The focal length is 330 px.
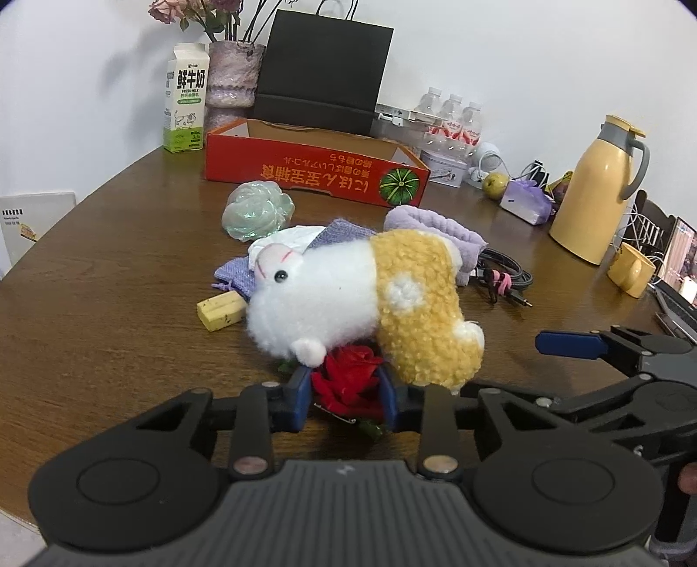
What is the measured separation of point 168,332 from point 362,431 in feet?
0.456

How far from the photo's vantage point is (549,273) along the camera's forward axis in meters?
0.425

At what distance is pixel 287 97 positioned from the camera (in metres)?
0.582

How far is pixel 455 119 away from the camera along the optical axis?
73.8 centimetres

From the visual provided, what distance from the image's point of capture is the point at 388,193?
1.500 feet

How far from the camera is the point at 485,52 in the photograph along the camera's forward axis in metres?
0.636

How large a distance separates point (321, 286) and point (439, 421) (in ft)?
0.307

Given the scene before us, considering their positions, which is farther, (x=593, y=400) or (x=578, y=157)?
(x=578, y=157)

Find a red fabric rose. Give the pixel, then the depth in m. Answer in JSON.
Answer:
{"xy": [348, 379], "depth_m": 0.143}

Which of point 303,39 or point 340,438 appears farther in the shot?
point 303,39

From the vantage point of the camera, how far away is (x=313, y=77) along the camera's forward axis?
56.4 cm

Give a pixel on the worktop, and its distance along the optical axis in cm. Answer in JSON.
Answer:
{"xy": [109, 305], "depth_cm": 19.5}

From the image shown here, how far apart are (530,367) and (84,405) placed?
0.320 metres

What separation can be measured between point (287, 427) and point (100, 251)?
0.886 ft

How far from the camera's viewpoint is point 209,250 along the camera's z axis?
0.282m

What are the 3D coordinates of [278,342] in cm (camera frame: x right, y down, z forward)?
(-3.4, 2.6, 15.6)

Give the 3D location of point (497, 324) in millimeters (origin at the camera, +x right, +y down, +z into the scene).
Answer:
(141, 32, 280)

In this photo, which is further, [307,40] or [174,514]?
[307,40]

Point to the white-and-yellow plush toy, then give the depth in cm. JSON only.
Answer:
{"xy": [366, 300], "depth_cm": 16.0}

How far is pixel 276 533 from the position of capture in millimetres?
41
